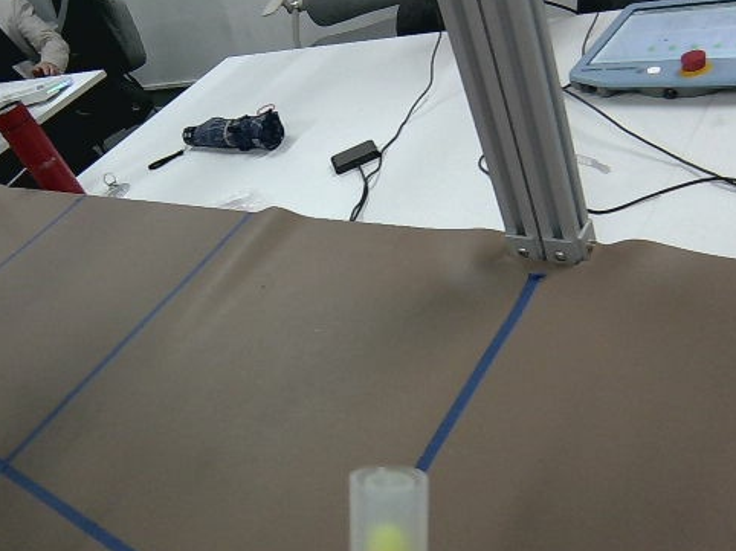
point (255, 96) farther than point (469, 95) by = 0.952 m
camera-to-point (240, 161) distance = 1.263 m
depth difference (point (211, 75) farther than point (594, 151)) = 0.810 m
